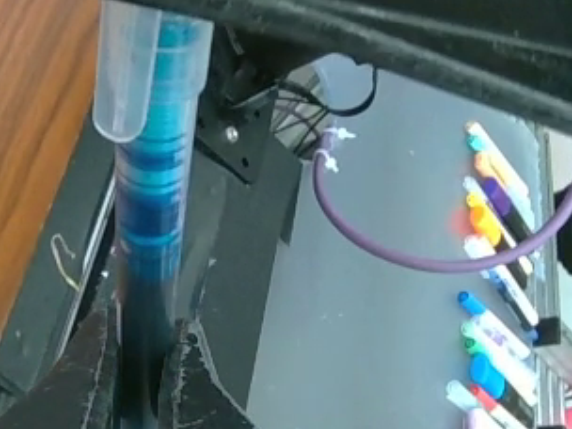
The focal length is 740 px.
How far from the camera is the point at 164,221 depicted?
10.2cm

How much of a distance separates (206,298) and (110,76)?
317 mm

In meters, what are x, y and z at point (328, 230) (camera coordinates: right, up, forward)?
(0.027, -0.011, 0.509)

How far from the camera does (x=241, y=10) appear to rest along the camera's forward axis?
6.5 cm

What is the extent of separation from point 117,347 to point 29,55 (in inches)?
10.29

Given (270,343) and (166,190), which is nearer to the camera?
(166,190)

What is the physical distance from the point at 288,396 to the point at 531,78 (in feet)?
1.201

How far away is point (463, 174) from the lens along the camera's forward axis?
2.384 ft

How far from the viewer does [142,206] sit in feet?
0.326

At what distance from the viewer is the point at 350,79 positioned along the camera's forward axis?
0.591 m

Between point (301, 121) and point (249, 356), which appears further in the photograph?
point (301, 121)

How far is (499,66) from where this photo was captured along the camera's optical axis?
8.3cm

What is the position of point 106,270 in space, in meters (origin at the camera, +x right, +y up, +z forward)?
(-0.087, -0.027, 0.346)

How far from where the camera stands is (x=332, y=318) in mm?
486

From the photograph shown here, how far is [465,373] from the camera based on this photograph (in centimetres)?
62.4

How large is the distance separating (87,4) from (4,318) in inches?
6.99

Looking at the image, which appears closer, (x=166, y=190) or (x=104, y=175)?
(x=166, y=190)

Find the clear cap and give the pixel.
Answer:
[130, 72]
